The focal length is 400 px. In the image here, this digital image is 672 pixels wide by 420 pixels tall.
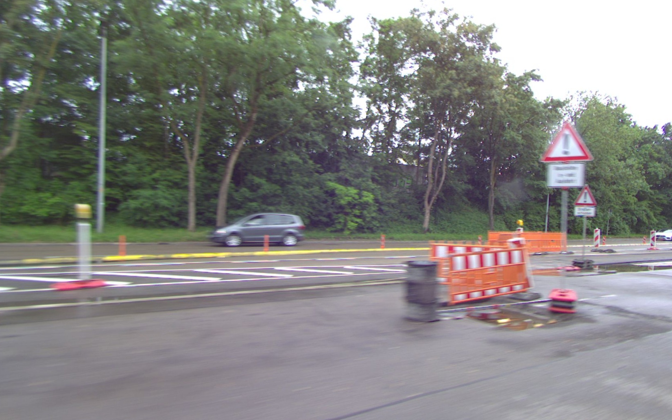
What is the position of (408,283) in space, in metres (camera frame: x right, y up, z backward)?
(1.14, -1.11, -6.21)

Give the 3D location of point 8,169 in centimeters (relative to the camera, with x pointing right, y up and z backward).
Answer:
(-1498, 175, -1921)

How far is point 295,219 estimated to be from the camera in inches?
839

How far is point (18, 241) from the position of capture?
17.9 metres

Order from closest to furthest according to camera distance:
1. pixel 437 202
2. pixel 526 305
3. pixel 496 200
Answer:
pixel 526 305 → pixel 437 202 → pixel 496 200

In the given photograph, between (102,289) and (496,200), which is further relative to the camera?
(496,200)

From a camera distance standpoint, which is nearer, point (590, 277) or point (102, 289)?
point (102, 289)

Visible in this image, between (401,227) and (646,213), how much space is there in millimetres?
42587

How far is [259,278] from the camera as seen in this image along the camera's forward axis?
949cm

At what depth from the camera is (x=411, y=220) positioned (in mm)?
32049

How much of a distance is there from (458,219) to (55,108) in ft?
93.3

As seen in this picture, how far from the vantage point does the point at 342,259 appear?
13580 mm

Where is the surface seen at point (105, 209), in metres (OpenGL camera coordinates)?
(-12.89, -0.01, -23.13)

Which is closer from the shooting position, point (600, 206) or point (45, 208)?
point (45, 208)

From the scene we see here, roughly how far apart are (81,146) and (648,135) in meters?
67.5

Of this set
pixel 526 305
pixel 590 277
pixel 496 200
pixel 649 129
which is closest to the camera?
pixel 526 305

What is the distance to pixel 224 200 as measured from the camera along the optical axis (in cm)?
2481

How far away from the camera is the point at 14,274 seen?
8.78 metres

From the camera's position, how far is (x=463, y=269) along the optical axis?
25.2ft

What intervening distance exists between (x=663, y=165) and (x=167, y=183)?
207 feet

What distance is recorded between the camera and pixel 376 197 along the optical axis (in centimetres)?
3008

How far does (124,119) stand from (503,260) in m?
23.6

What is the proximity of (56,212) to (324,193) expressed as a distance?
670 inches
